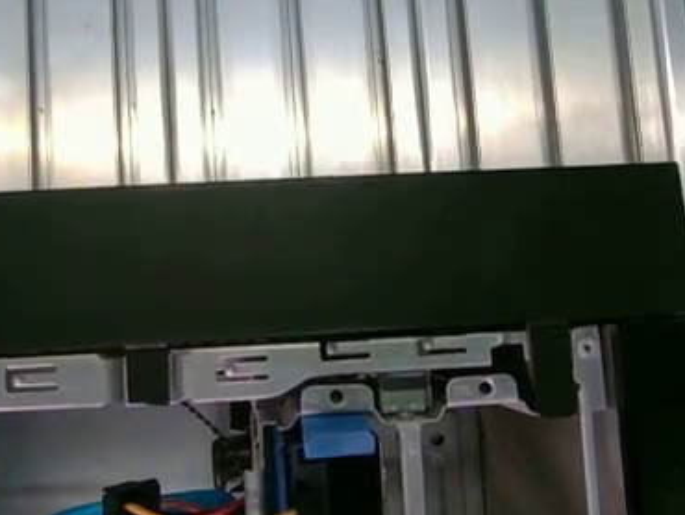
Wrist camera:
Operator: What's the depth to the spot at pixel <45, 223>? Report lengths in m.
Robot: roughly 0.155 metres
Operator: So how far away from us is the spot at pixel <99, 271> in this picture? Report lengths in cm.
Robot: roughly 15.5 centimetres
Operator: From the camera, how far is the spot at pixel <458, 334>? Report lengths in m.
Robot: roughly 0.170 metres
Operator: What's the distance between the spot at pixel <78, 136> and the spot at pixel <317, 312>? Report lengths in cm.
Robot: roughly 21.8 centimetres
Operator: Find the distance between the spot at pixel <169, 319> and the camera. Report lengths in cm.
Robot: roughly 15.7 centimetres
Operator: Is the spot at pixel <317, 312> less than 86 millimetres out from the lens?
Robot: no
